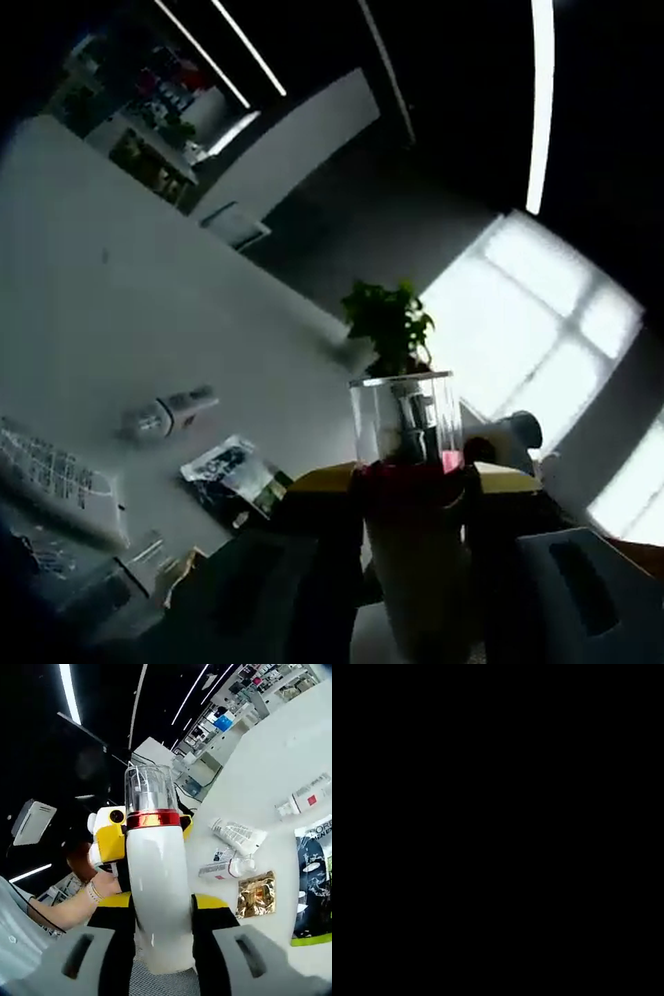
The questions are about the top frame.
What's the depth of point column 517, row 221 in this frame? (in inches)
86.2 in
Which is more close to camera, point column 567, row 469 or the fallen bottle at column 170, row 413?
the fallen bottle at column 170, row 413
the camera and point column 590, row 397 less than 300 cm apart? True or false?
true
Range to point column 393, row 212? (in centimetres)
266.7 cm
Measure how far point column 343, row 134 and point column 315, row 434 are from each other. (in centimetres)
285.7 cm
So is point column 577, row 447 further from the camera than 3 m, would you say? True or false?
false
